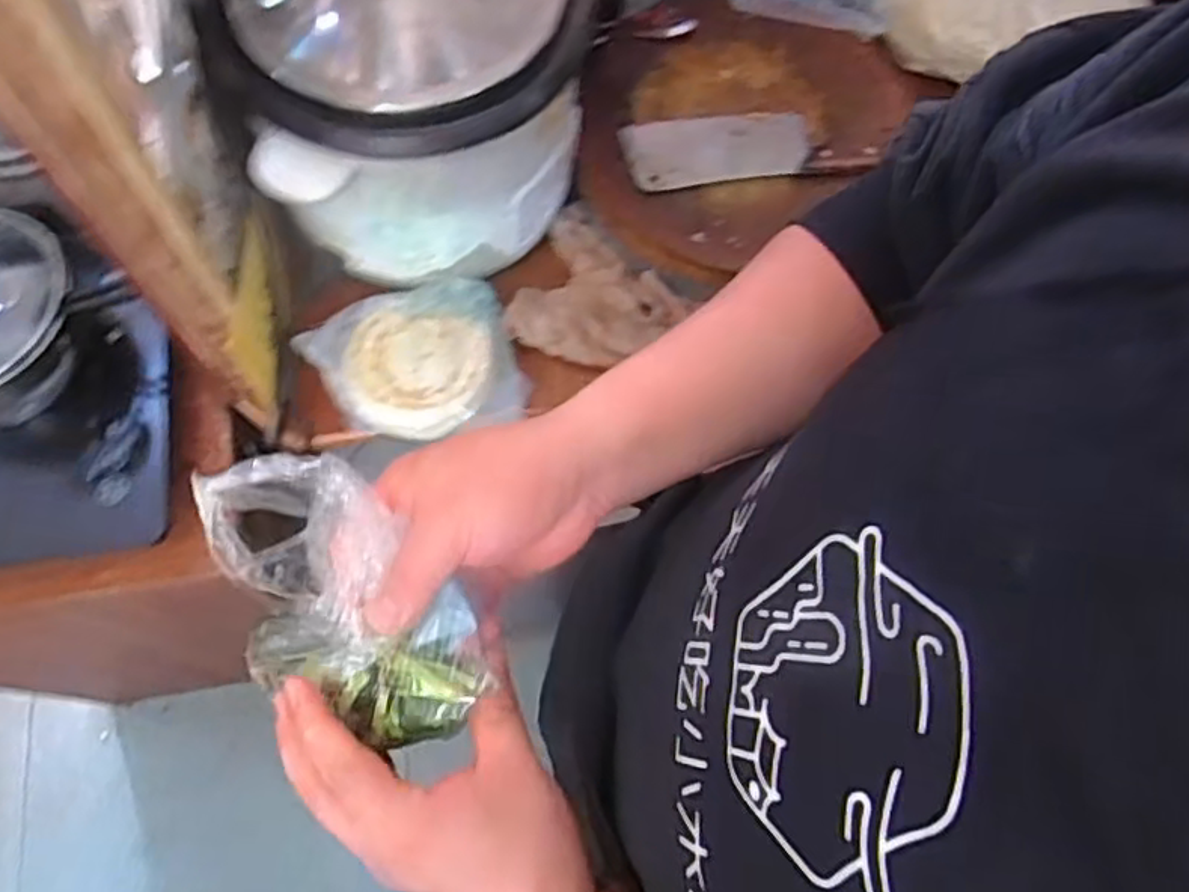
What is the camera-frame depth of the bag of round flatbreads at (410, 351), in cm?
71.8
